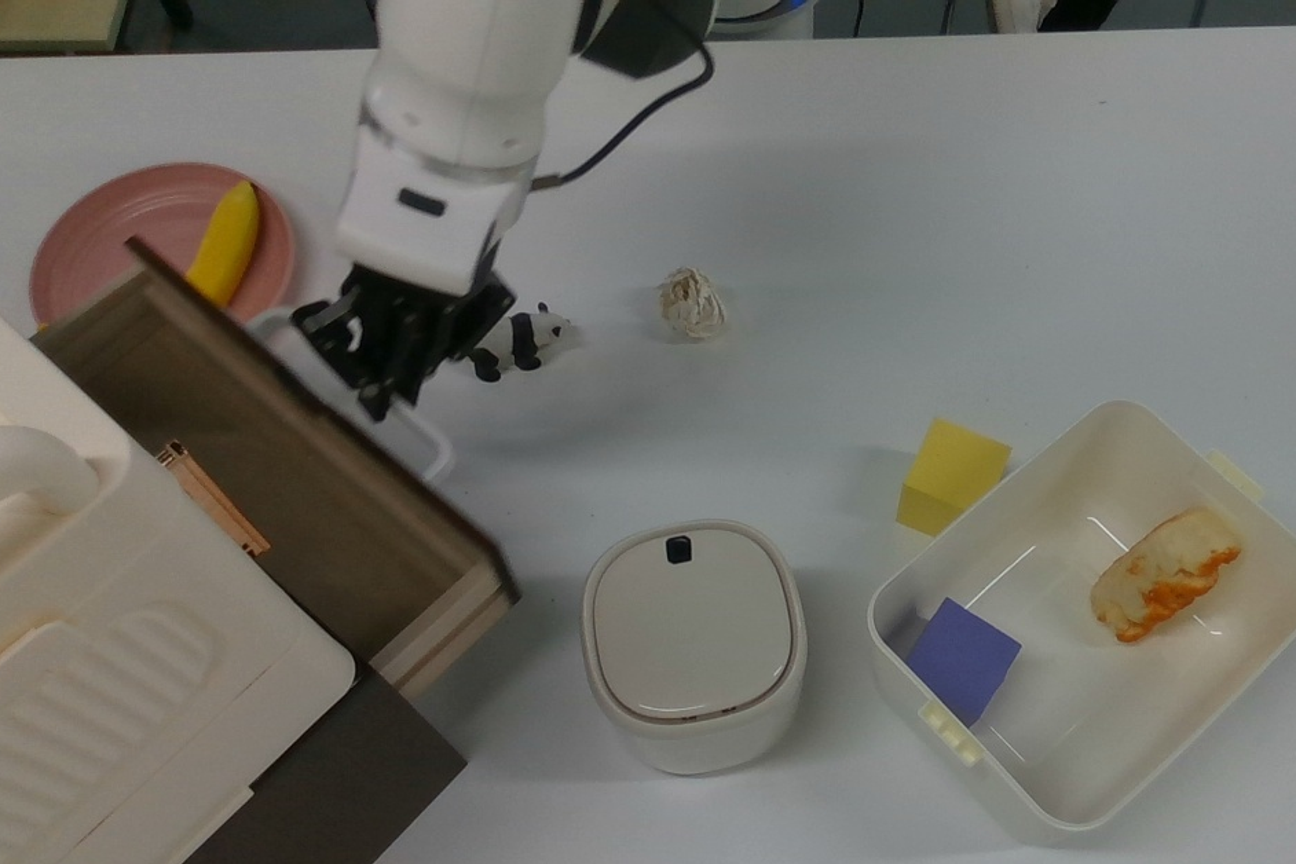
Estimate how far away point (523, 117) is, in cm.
58.1
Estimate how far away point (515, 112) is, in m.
0.570
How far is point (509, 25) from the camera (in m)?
0.528
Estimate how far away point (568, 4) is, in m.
0.541
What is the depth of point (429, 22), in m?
0.528
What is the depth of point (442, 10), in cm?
52.2
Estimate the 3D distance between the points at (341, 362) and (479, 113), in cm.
19.6
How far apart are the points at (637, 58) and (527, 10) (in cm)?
12.5
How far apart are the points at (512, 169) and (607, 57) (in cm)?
9.7
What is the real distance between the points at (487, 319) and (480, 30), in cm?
24.6
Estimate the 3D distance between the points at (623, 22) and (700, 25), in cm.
4.2
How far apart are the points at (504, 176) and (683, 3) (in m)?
0.129
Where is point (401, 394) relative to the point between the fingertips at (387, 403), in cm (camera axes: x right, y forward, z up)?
0.9, -0.2, 0.6
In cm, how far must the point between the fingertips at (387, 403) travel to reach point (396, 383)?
1.5
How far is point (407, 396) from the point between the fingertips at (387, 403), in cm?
1.7
